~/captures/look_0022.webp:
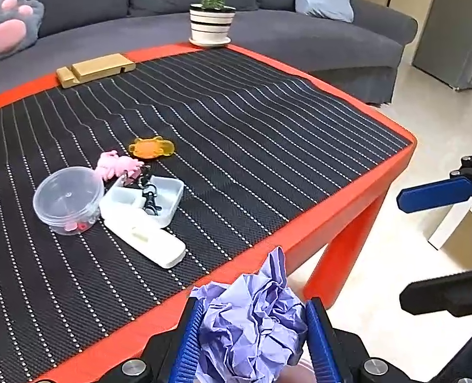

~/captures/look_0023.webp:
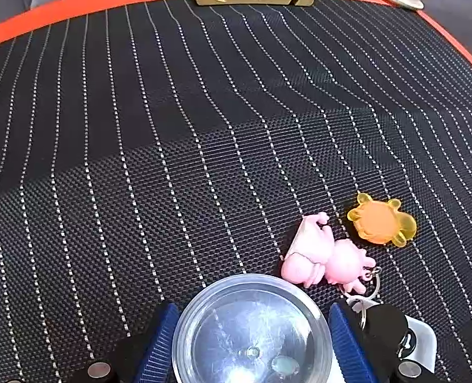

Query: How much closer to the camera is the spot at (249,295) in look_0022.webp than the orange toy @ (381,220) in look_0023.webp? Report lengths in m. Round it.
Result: 0.04 m.
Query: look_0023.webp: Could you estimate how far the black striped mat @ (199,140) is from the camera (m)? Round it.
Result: 0.17 m.
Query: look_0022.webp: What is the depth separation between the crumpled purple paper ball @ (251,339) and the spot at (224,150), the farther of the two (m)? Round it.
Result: 0.23 m.
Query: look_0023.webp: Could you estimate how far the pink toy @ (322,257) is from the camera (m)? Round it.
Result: 0.14 m.
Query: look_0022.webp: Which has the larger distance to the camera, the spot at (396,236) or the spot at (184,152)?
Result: The spot at (396,236).
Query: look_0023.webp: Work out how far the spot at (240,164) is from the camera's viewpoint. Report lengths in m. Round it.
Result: 0.17 m.
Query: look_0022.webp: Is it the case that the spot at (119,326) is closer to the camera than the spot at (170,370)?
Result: No.
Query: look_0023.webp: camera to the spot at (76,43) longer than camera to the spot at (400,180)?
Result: Yes.
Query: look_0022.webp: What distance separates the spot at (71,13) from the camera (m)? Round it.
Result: 0.91 m.
